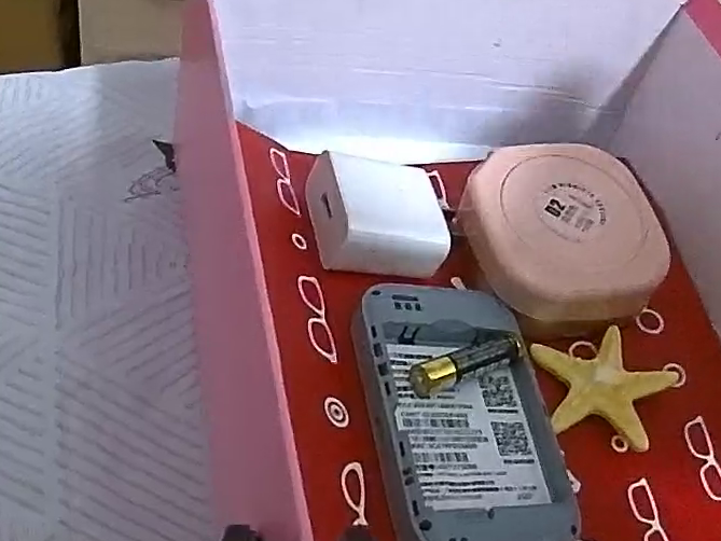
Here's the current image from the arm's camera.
Operator: Which direction, right or left as seen in the image, should the yellow starfish be nudged to get it farther from the white charger?
Robot: Right
Operator: Zoomed in at the top of this image and scrolling down, which of the yellow starfish or the white charger comes into view first?
Robot: The white charger
Operator: If the image were displayed upside down on a monitor, which of the small battery located at <466, 363> or the white charger would a viewer see further up the screen?
Robot: The small battery
Operator: Using column numbers that increase to the right, is the column of the white charger the smaller number compared with the yellow starfish?
Robot: Yes
Operator: Would a gripper starting at the right edge of the image have more or less risk of hitting the round-cornered pink case located at <565, 232> than one at the left edge?
Robot: More
